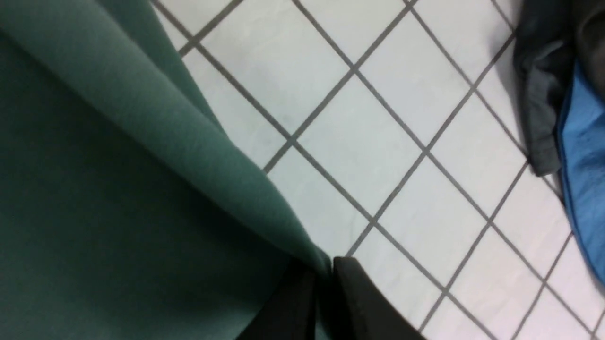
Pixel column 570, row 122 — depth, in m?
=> About 0.234 m from the camera.
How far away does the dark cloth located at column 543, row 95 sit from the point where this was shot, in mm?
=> It's about 233 mm away.
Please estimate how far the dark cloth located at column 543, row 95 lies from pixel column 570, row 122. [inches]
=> Roughly 0.8 in.
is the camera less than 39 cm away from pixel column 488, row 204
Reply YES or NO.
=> YES
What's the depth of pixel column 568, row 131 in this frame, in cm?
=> It's about 23.6 cm away.
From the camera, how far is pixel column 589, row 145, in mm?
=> 246 mm from the camera.
